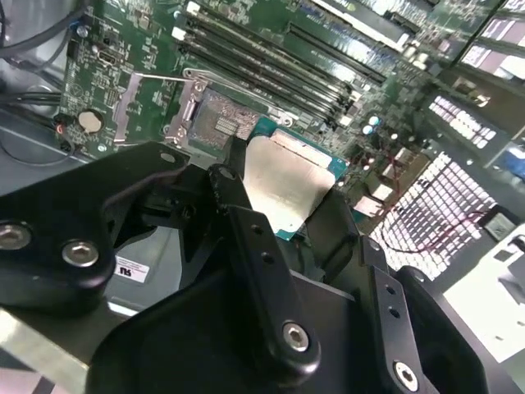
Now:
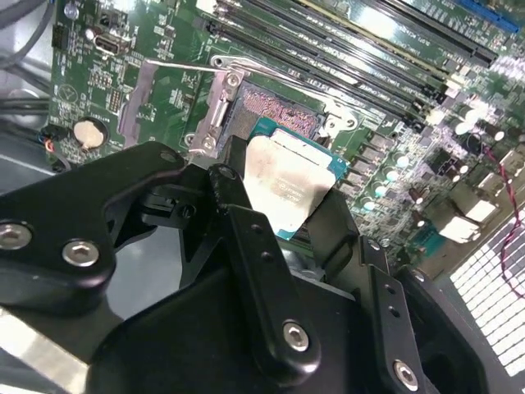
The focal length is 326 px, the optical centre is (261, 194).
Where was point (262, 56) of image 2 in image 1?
[221, 70]
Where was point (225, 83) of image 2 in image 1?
[193, 89]
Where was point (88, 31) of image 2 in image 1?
[93, 46]
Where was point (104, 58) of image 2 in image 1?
[104, 66]
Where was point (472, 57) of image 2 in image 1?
[369, 79]
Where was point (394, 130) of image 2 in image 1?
[320, 128]
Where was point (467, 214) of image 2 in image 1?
[373, 195]
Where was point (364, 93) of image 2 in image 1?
[296, 101]
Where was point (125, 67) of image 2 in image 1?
[119, 73]
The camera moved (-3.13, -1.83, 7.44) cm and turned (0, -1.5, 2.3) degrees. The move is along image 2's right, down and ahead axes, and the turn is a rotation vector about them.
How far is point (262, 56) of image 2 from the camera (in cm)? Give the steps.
Same point in image 1: (221, 70)
Lens distortion: small
With the camera's turn undone = (221, 70) rotated by (0, 1.5, -2.3) degrees = (225, 72)
Parallax in x = 225 - 262 = -37 px
Pixels from centre = 225 - 261 = -36 px
Depth = (focal length × move right - pixels from centre × move ahead) / parallax = (326 × (-3.13) - (-36) × 7.44) / (-37) = (-1020.38 - (-267.84)) / (-37) = -752.54 / (-37) = 20.3 cm
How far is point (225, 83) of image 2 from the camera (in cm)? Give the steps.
Same point in image 1: (193, 89)
Lens distortion: small
With the camera's turn undone = (193, 89) rotated by (0, 1.5, -2.3) degrees = (198, 92)
Parallax in x = 198 - 225 = -27 px
Pixels from centre = 198 - 261 = -63 px
Depth = (focal length × move right - pixels from centre × move ahead) / parallax = (326 × (-3.13) - (-63) × 7.44) / (-27) = (-1020.38 - (-468.72)) / (-27) = -551.66 / (-27) = 20.4 cm
